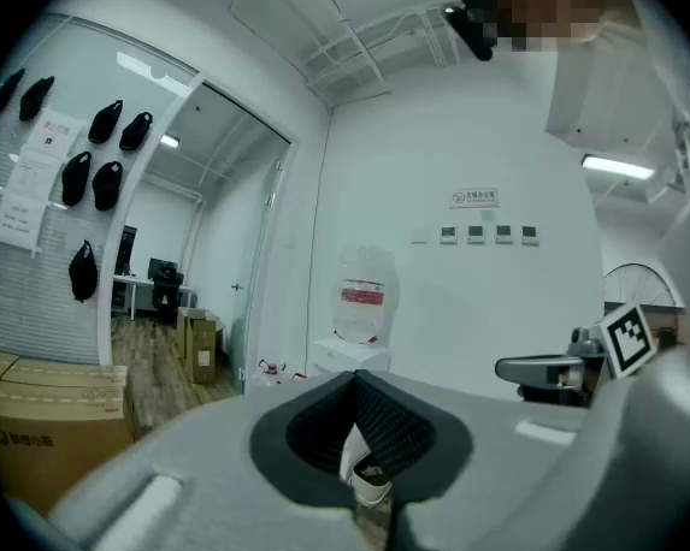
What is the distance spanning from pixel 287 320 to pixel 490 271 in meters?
1.360

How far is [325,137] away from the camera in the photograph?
162.5 centimetres

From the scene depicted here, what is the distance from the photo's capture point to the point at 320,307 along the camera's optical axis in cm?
120.0

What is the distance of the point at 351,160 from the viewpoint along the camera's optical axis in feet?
4.326

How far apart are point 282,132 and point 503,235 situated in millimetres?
1748

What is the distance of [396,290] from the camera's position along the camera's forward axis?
945 mm

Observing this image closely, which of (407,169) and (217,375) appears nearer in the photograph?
(407,169)

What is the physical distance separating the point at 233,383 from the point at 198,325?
2.185ft

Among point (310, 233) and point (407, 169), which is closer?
point (407, 169)

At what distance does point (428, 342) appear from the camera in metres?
0.802

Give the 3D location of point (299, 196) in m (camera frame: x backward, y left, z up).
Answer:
(-1.476, 0.392, 0.672)

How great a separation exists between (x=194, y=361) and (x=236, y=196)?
2.454 metres

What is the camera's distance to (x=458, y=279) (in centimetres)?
77.8

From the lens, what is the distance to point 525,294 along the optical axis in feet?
1.930

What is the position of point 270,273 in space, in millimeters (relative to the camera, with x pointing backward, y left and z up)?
(-1312, 556, 16)

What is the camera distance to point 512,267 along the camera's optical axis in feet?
2.100

